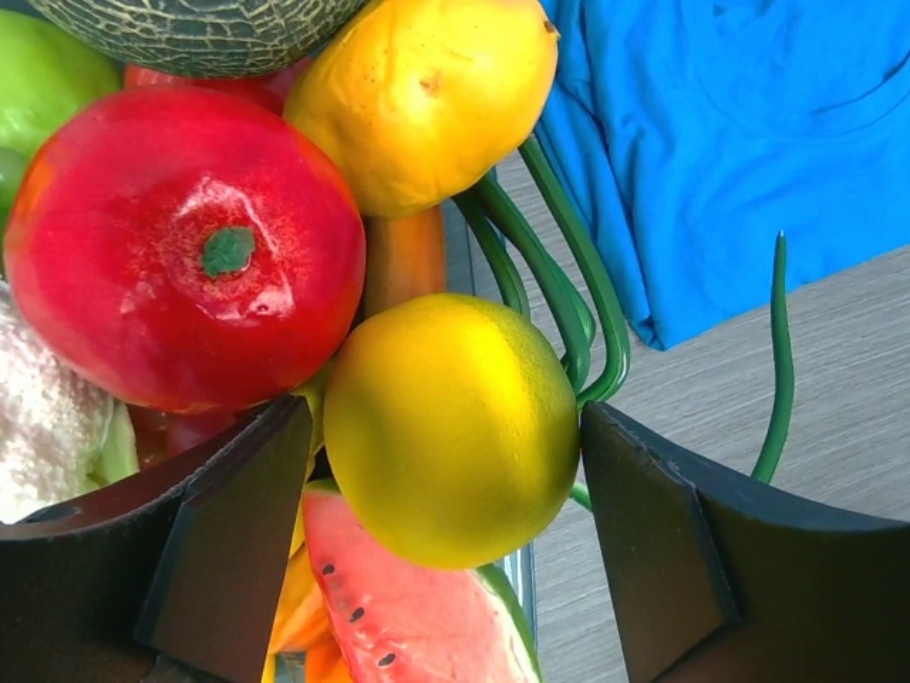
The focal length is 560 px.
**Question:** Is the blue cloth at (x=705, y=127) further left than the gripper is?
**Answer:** No.

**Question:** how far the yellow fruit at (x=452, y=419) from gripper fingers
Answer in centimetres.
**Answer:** 2.6 centimetres.

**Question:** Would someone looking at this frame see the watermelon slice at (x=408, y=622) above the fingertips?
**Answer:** No.

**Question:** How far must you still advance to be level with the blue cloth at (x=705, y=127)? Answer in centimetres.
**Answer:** 18.7 centimetres.

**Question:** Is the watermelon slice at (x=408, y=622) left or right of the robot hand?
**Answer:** Left.

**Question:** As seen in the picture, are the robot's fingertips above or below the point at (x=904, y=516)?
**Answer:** Above.

